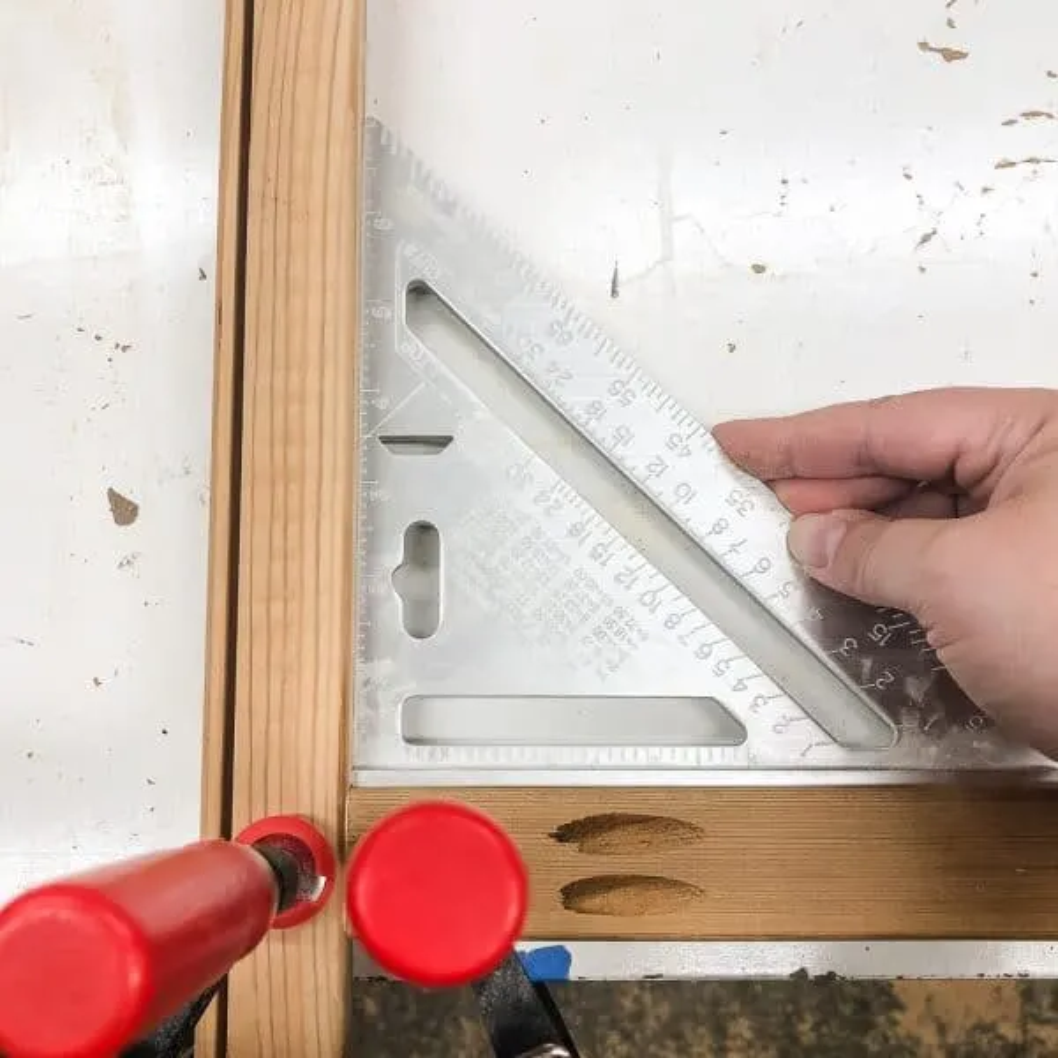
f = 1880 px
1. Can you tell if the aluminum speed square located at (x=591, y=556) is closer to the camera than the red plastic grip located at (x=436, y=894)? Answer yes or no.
No.
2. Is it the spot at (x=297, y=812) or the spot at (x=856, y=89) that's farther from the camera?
spot at (x=856, y=89)
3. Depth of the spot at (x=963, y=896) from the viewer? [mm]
491
